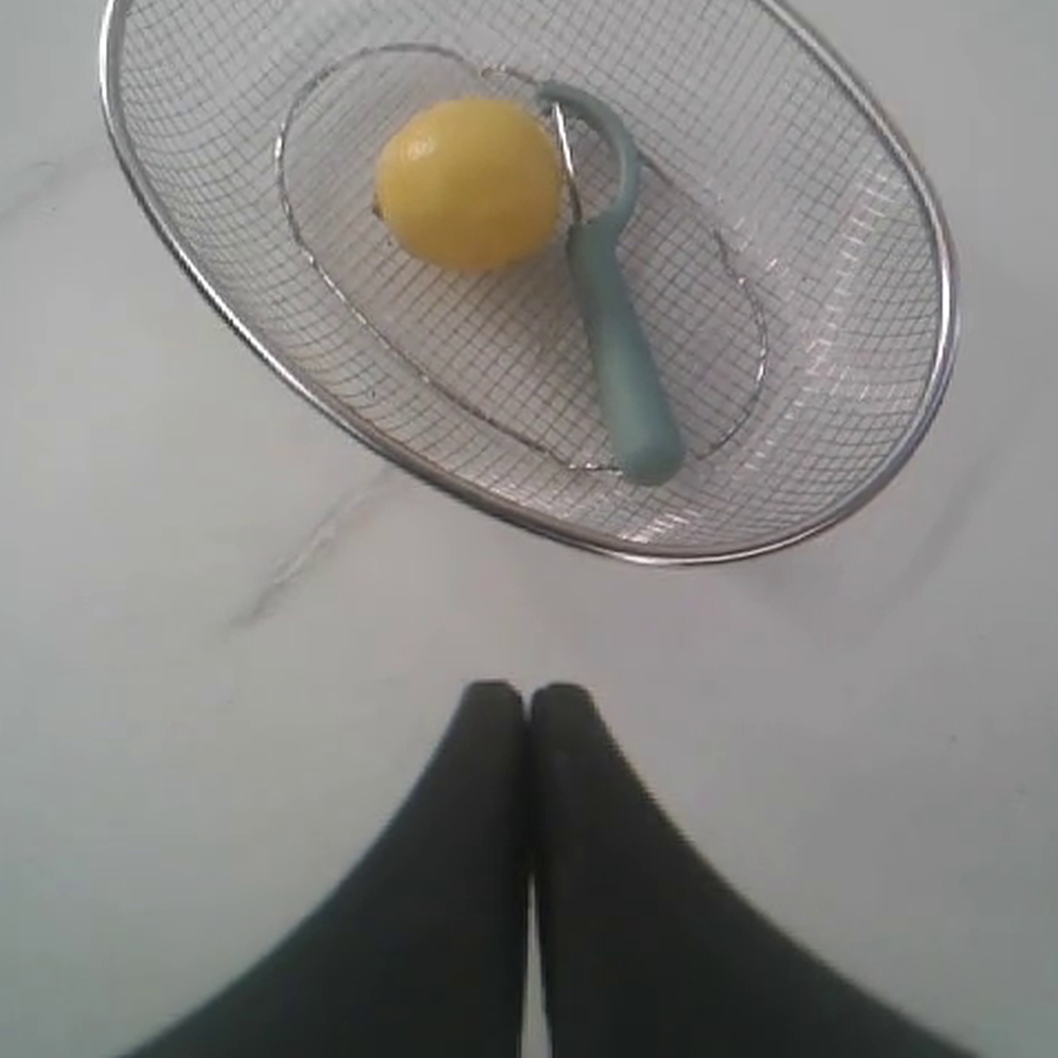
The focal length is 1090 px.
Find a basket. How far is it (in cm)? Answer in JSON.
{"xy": [917, 216], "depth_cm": 37.3}
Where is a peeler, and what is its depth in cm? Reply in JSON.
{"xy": [622, 351], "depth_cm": 38.9}
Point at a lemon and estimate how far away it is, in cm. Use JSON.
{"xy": [466, 187], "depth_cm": 37.3}
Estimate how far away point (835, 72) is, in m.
0.382
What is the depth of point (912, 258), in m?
0.374
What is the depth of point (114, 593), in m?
0.378
